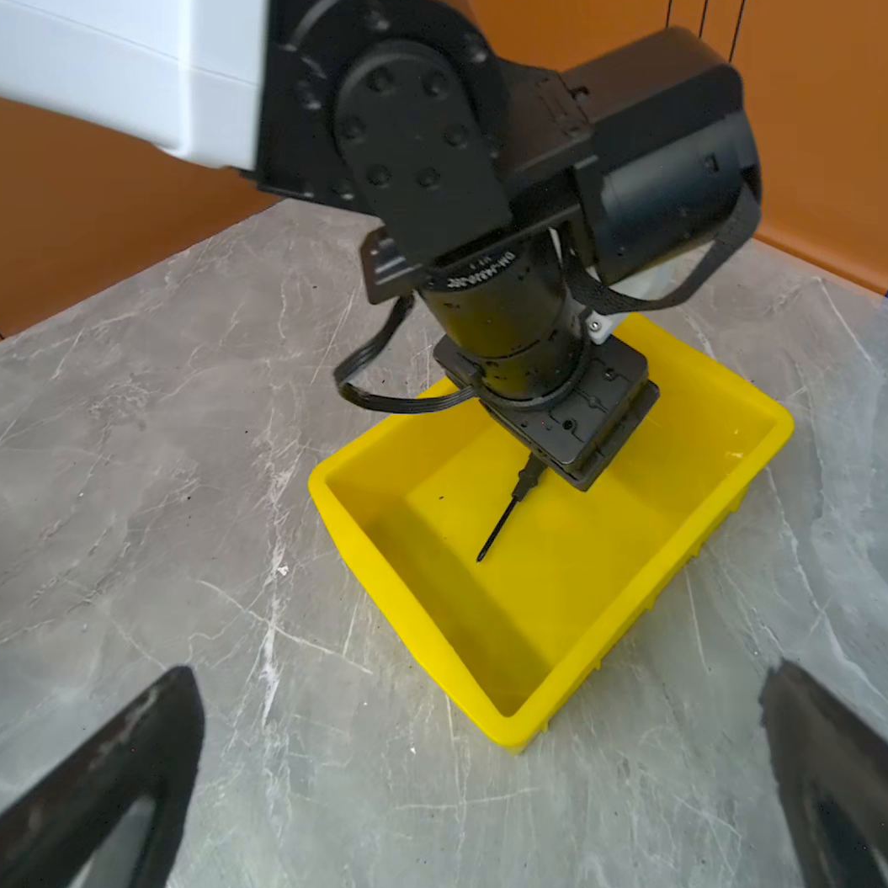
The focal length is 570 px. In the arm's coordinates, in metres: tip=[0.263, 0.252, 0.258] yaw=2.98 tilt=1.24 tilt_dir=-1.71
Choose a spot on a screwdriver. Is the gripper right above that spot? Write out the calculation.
Screwdriver: at (526, 486)
Going straight down, the gripper lands at: (516, 867)
Gap right in the picture: about 0.018 m
Gap up in the picture: about 0.190 m
Picture right, in the arm's axes = (cos(yaw), sin(yaw)) = (cos(2.98), sin(2.98)) = (-0.987, 0.161)
Picture up, in the arm's axes = (-sin(yaw), cos(yaw)) = (-0.161, -0.987)
Move = gap right * picture right + gap up * picture up = 0.018 * (-0.987, 0.161) + 0.190 * (-0.161, -0.987) = (-0.048, -0.185) m
Goal = tip + move = (0.263, 0.252) + (-0.048, -0.185) = (0.215, 0.067) m
Length of the move = sqrt((-0.048)^2 + (-0.185)^2) = 0.191 m
Lined up (within 0.02 m)? 0.191 >= 0.02, so no
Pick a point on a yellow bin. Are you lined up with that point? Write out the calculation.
Yellow bin: at (509, 626)
Going straight down, the gripper lands at: (516, 867)
Gap right in the picture: about 0.002 m
Gap up in the picture: about 0.105 m
Picture right, in the arm's axes = (cos(yaw), sin(yaw)) = (cos(2.98), sin(2.98)) = (-0.987, 0.161)
Picture up, in the arm's axes = (-sin(yaw), cos(yaw)) = (-0.161, -0.987)
Move = gap right * picture right + gap up * picture up = 0.002 * (-0.987, 0.161) + 0.105 * (-0.161, -0.987) = (-0.019, -0.103) m
Goal = tip + move = (0.263, 0.252) + (-0.019, -0.103) = (0.244, 0.149) m
Length of the move = sqrt((-0.019)^2 + (-0.103)^2) = 0.105 m
Lined up (within 0.02 m)? 0.105 >= 0.02, so no
